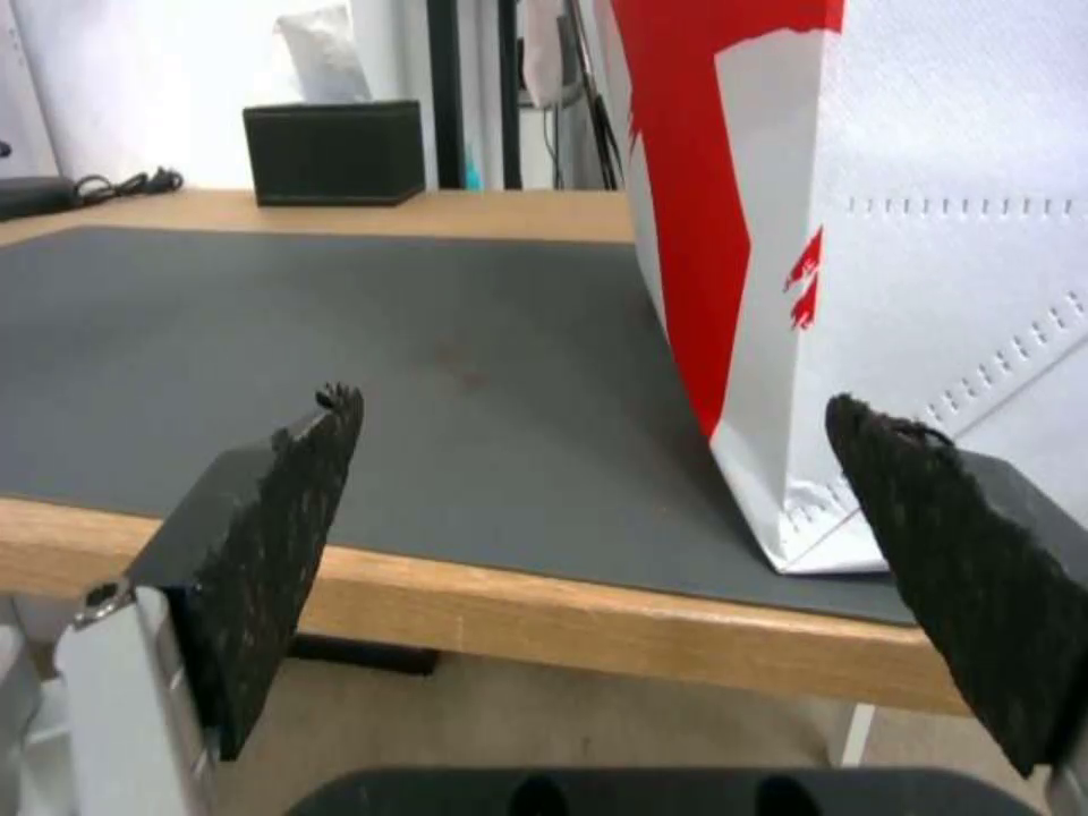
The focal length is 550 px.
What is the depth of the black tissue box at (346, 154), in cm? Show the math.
Real span ≈ 22.4 cm
Edge pixels: (251, 157), (422, 152)
Span in the image = √((422 − 251)² + (157 − 152)²) = 171 px
Depth = focal length × real span / span in the image = 550 × 22.4 / 171 = 72.0 cm
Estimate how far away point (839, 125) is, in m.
0.157
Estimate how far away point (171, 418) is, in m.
0.305
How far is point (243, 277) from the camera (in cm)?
49.4
